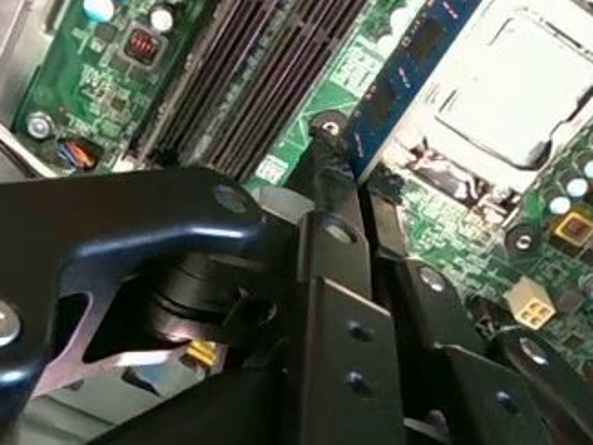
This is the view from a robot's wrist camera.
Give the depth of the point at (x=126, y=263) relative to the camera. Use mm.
95 mm
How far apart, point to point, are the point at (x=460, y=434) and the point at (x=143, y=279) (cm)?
5.0 cm
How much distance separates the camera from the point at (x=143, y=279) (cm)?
10.7 cm
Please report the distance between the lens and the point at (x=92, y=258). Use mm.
89 mm
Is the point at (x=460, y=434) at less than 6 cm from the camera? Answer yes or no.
No
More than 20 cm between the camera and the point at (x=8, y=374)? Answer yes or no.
No
